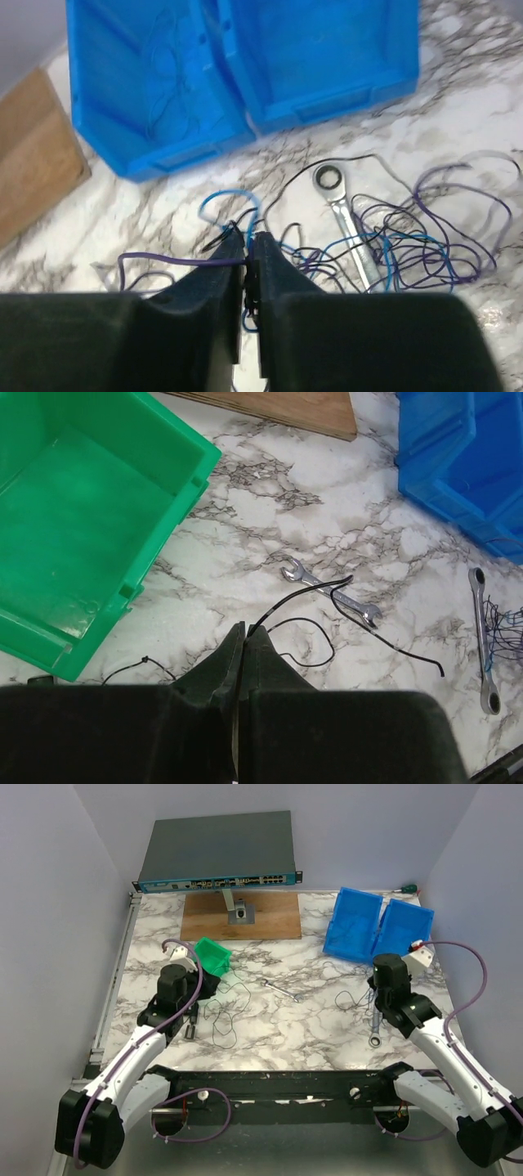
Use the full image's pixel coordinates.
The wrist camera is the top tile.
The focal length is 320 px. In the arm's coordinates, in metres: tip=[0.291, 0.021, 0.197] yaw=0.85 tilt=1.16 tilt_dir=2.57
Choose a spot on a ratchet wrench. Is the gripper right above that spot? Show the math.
Ratchet wrench: at (345, 214)
Going straight down, the gripper lands at: (316, 263)
Gap right in the picture: about 0.031 m
Gap up in the picture: about 0.045 m
Picture right, in the arm's axes = (cos(yaw), sin(yaw)) = (cos(0.85), sin(0.85)) = (0.660, 0.751)
Picture up, in the arm's axes = (-sin(yaw), cos(yaw)) = (-0.751, 0.660)
Move = gap right * picture right + gap up * picture up = 0.031 * (0.660, 0.751) + 0.045 * (-0.751, 0.660) = (-0.013, 0.053) m
Goal = tip + move = (0.291, 0.021) + (-0.013, 0.053) = (0.278, 0.074) m
Length of the move = sqrt((-0.013)^2 + 0.053^2) = 0.055 m
Lined up (within 0.02 m)? 0.055 >= 0.02, so no
